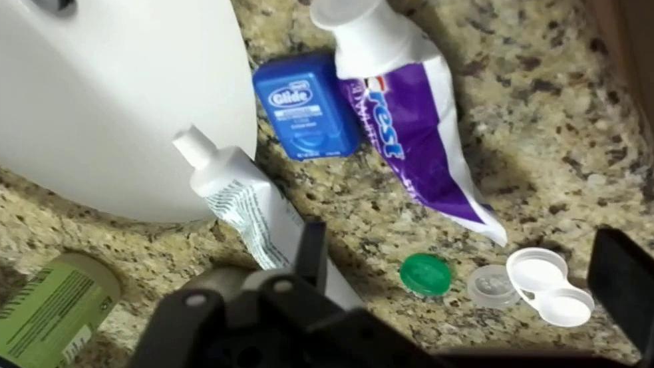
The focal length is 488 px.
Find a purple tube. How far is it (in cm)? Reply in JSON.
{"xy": [413, 129], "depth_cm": 21.4}
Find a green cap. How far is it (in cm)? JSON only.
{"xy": [426, 275], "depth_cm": 30.9}
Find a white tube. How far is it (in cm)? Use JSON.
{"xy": [249, 201], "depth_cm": 27.4}
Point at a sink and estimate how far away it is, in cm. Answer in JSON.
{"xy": [113, 110], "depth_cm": 32.1}
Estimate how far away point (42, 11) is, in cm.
27.9
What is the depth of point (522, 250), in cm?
27.0
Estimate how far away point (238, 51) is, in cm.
24.2
